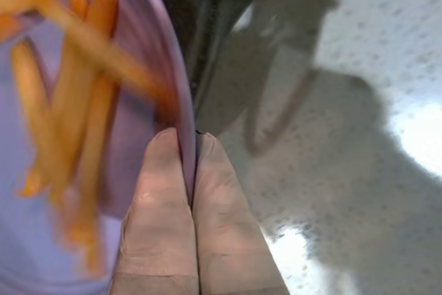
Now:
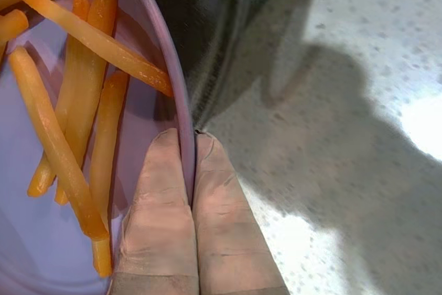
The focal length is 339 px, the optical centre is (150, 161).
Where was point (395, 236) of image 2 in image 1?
[398, 267]
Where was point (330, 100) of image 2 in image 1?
[324, 114]
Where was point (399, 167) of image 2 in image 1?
[402, 190]
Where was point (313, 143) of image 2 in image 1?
[306, 162]
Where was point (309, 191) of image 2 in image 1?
[302, 215]
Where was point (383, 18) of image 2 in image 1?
[382, 22]
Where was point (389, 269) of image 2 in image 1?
out of view
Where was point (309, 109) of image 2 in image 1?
[301, 125]
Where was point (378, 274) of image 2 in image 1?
out of view
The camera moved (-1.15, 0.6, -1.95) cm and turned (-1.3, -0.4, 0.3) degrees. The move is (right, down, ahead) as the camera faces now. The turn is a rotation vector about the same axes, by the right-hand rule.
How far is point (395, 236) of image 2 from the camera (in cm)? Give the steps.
Same point in image 1: (398, 267)
Lens distortion: too large to triangulate
Estimated depth ~ 17.7 cm
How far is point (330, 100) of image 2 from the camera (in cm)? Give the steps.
Same point in image 1: (324, 114)
Lens distortion: small
Corrected for the turn = (324, 114) rotated by (1.3, 0.4, -0.3) degrees = (327, 105)
Parallax in y = 105 - 100 = 5 px, too small to triangulate
Estimated depth ~ 17.0 cm
